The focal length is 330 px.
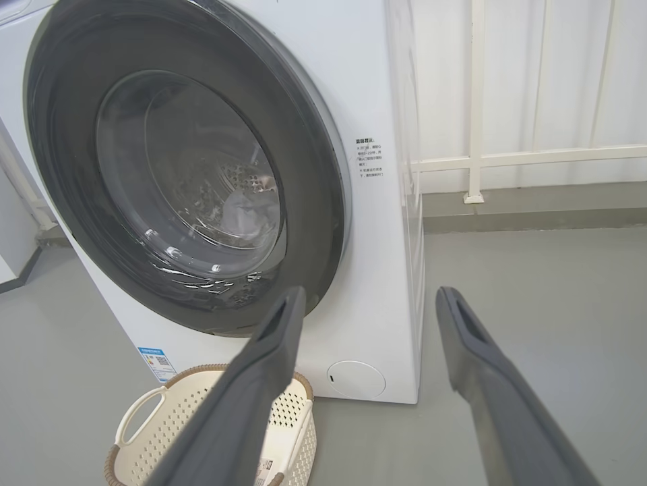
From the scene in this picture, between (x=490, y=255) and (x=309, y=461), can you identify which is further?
(x=490, y=255)

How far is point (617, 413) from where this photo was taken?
0.475 metres

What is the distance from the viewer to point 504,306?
75.9 cm

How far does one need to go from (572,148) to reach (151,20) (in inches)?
46.73

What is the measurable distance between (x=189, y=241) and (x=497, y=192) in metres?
1.049

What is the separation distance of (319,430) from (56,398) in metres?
0.646

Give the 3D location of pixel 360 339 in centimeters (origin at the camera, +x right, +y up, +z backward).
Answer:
(5.7, -15.0, -51.5)

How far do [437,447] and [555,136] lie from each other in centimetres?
100.9

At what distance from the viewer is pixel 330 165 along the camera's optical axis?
0.347 metres

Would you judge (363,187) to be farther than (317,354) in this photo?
No

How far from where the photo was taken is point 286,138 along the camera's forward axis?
0.348m

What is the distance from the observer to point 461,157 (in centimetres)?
106.2

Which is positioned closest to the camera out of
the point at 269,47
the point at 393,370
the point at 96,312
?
the point at 269,47

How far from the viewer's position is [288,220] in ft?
1.333

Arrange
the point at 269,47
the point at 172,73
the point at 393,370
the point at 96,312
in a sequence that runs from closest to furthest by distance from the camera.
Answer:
the point at 269,47 → the point at 172,73 → the point at 393,370 → the point at 96,312

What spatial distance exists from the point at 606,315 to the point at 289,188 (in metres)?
0.749

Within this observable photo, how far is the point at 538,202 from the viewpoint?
1039 mm

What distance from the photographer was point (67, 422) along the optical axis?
2.394 ft

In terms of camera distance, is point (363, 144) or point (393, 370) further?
point (393, 370)

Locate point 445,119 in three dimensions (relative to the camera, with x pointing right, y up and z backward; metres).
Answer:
(0.394, 0.404, -1.036)

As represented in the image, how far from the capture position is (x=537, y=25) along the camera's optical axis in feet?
2.847

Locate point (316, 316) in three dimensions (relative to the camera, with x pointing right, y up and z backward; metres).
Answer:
(-0.011, -0.114, -0.518)

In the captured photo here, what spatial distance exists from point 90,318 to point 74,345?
13.0 cm
